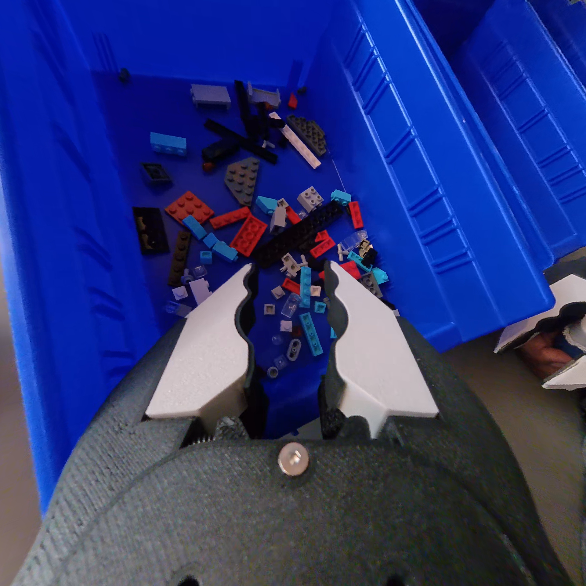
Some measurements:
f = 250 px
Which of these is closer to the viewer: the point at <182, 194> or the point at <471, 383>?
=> The point at <182, 194>
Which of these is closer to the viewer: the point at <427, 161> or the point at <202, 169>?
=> The point at <427, 161>
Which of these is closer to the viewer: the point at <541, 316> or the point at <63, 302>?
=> The point at <63, 302>
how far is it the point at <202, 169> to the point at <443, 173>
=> ~0.173 meters
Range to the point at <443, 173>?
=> ~0.161 meters
